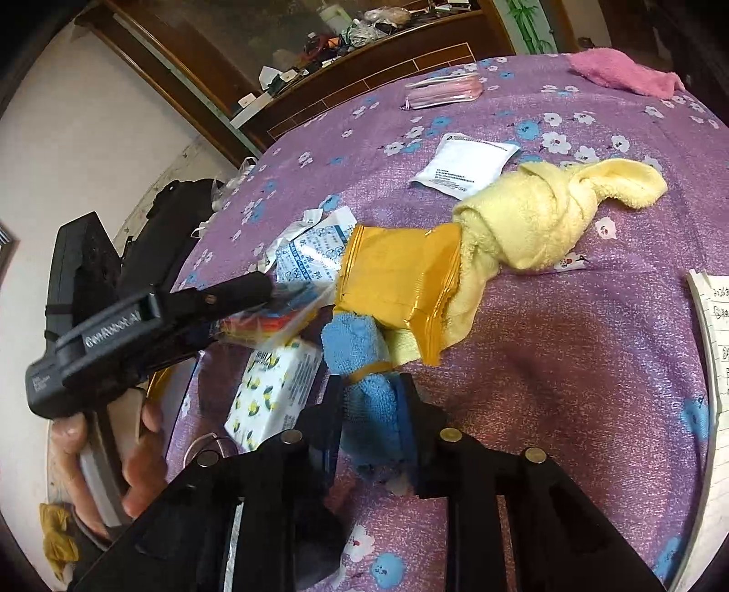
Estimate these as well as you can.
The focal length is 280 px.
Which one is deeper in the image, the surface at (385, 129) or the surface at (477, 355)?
The surface at (385, 129).
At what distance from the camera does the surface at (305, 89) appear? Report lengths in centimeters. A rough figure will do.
83 cm.
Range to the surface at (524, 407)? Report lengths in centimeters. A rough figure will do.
10 cm.
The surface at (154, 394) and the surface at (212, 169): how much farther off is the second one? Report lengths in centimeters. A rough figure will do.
118 cm.
